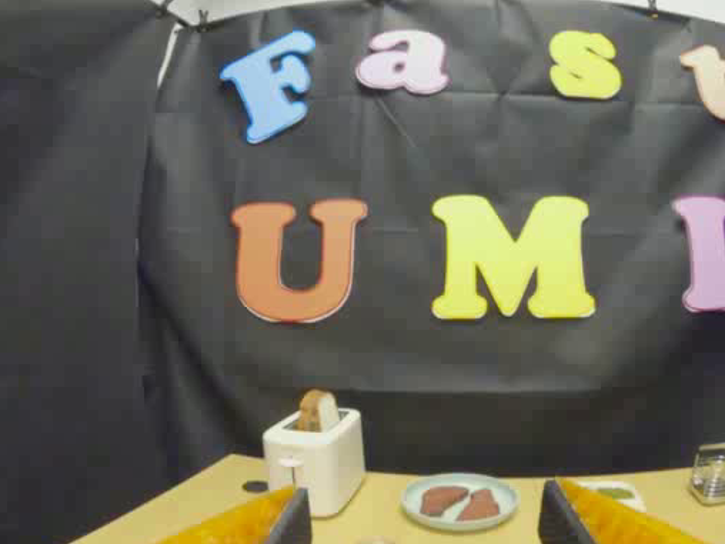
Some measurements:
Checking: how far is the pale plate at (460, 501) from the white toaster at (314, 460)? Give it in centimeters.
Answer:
The distance is about 25.4 cm.
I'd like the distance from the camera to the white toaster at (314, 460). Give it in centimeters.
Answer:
Depth: 66.9 cm.
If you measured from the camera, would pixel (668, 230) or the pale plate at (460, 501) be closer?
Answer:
The pale plate at (460, 501) is nearer the lens.
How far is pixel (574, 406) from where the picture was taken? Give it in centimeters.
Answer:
Around 87.2 cm.
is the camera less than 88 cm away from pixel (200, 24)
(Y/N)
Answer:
N.
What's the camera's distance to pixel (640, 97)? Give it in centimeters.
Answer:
Roughly 94.7 cm.
